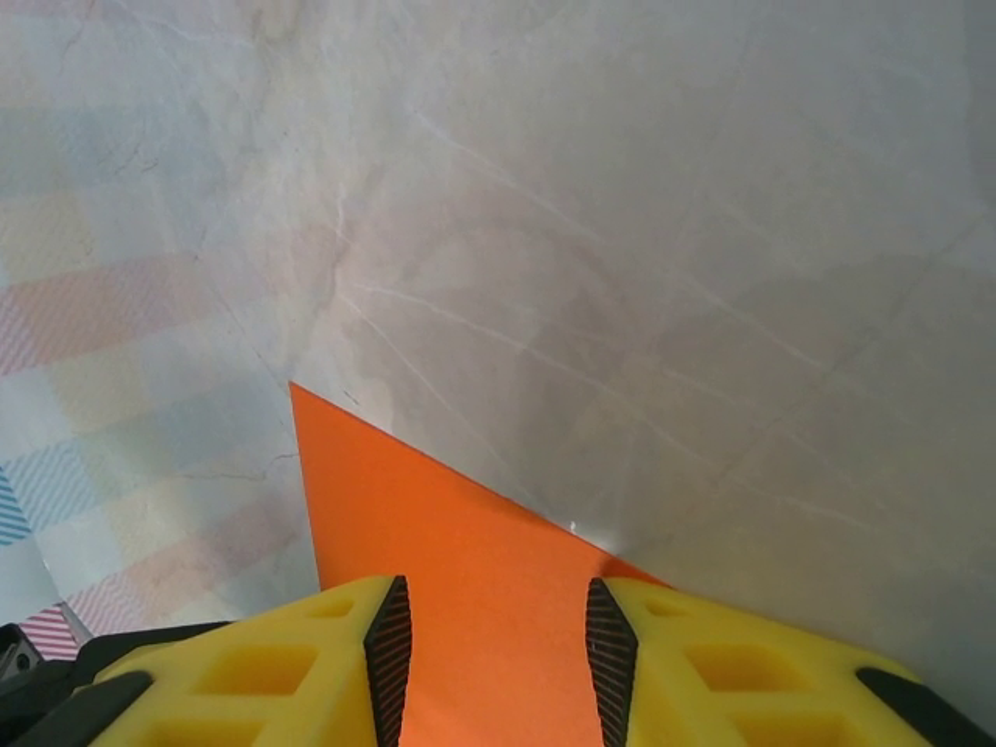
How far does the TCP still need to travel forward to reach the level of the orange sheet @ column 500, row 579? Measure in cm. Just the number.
1.4
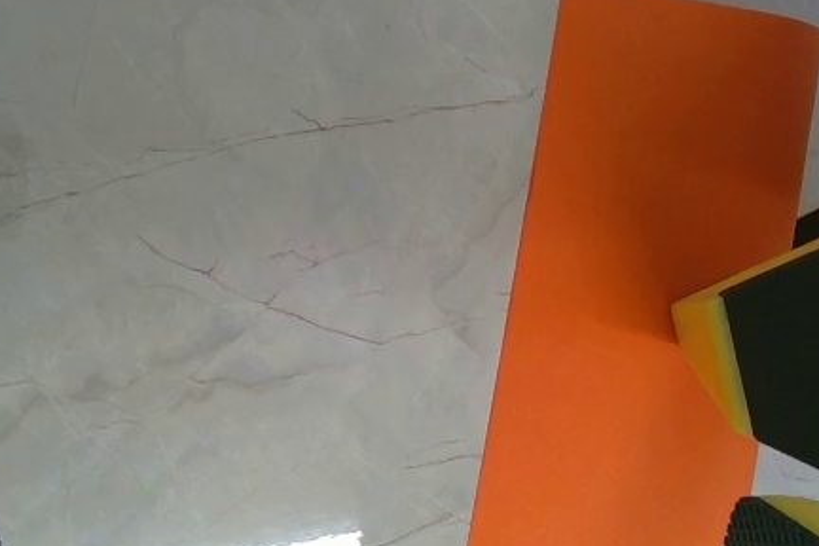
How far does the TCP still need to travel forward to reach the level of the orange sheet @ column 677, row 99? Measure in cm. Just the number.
14.2
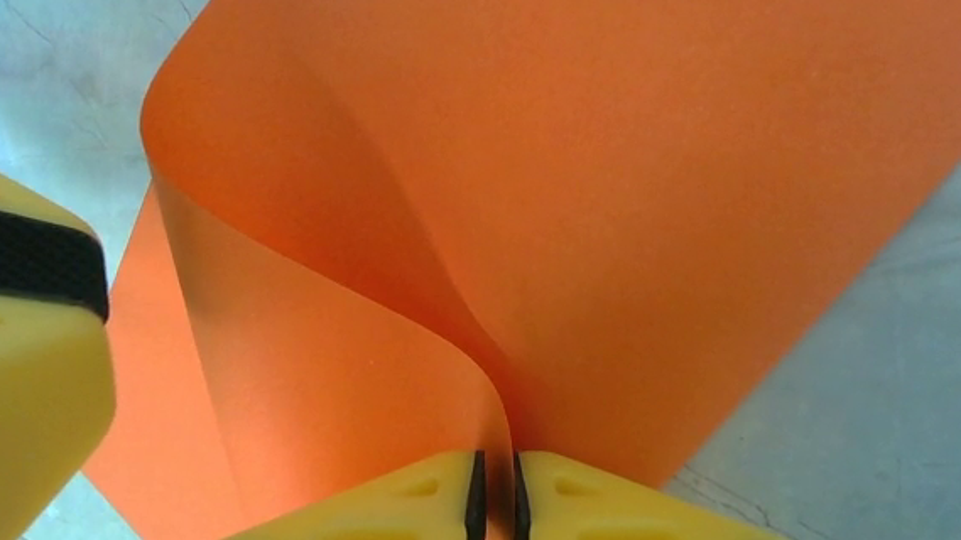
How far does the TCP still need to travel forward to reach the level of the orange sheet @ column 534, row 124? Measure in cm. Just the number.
1.5
